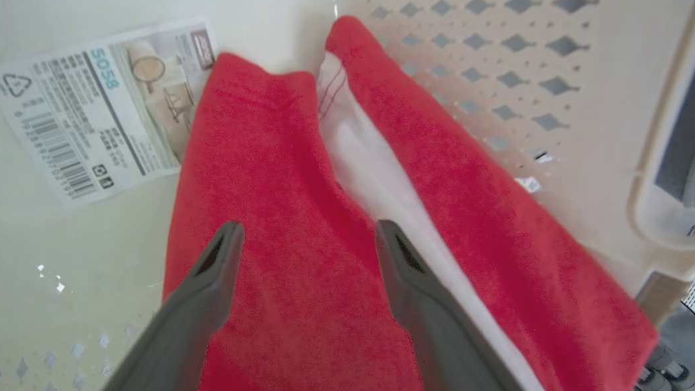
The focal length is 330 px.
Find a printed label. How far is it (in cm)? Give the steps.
Pixel: (94, 109)
Edge pixels: (19, 140), (199, 92)
Size in pixels = √((199 − 19)² + (140 − 92)²) = 186 px
True size ≈ 7.7 cm
Distance from the camera = focal length × true size ÷ size in pixels = 330 × 7.7 ÷ 186 = 13.7 cm
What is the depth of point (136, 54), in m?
0.136
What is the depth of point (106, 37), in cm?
12.9
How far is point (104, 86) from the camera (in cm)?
13.5
